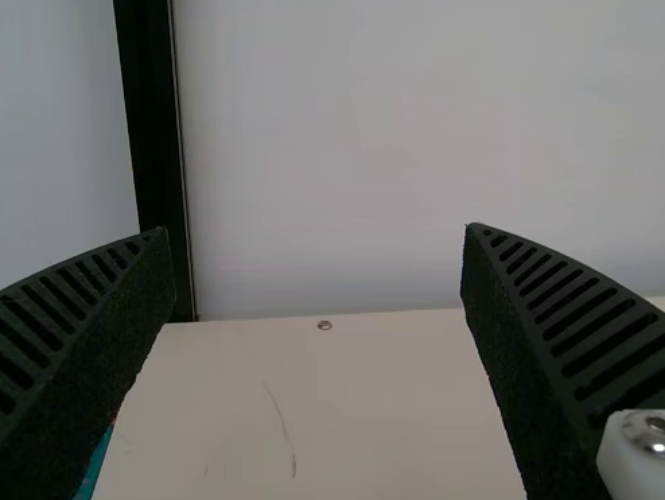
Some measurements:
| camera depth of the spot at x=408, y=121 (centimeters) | 51.6 |
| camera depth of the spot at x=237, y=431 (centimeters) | 40.1 |
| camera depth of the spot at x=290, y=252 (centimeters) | 56.0 |
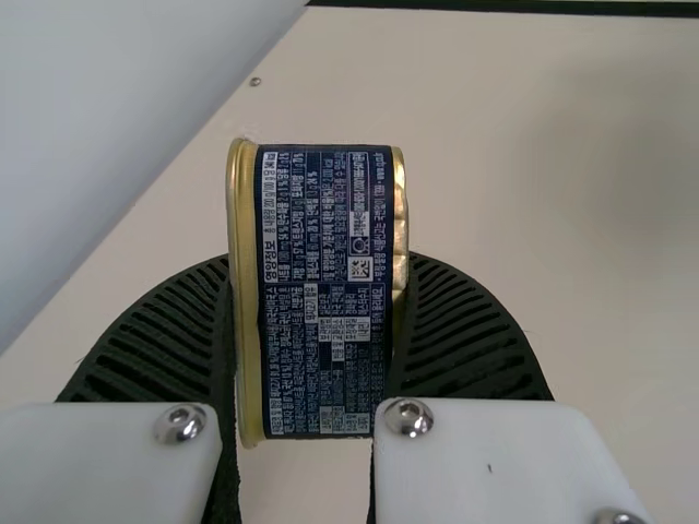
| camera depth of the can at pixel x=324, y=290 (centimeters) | 11.2 |
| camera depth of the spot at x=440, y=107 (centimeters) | 40.9 |
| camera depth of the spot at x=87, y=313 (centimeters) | 37.1 |
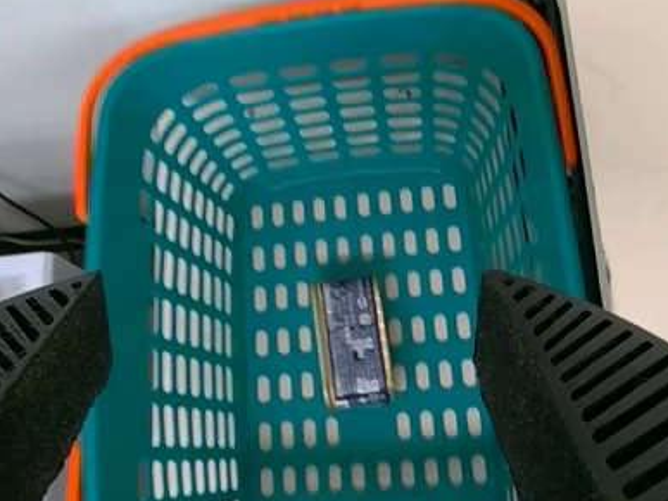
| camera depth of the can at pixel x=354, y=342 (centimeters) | 48.8 |
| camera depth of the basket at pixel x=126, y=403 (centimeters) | 37.7 |
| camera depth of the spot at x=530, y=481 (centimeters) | 10.3 |
